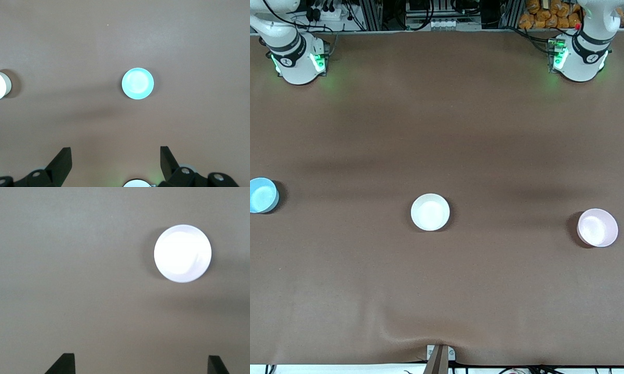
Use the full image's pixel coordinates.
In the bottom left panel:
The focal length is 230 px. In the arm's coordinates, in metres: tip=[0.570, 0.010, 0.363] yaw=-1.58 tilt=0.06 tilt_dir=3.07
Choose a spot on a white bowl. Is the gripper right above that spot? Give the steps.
White bowl: pixel (183, 253)
Spot straight below the gripper: (151, 286)
Error right in the image ≈ 0.072 m
Error up in the image ≈ 0.075 m
Image right, in the arm's axes = (cos(yaw), sin(yaw)) = (cos(-1.58), sin(-1.58)) = (-0.009, -1.000)
Image up, in the arm's axes = (-sin(yaw), cos(yaw)) = (1.000, -0.009)
Move = error right * image right + error up * image up = 0.072 * (-0.009, -1.000) + 0.075 * (1.000, -0.009) = (0.074, -0.073) m
Goal = tip + move = (0.570, 0.010) + (0.074, -0.073) = (0.644, -0.063) m
Distance to move = sqrt(0.074^2 + (-0.073)^2) = 0.104 m
Lined up (within 0.02 m)? 0.104 >= 0.02, so no
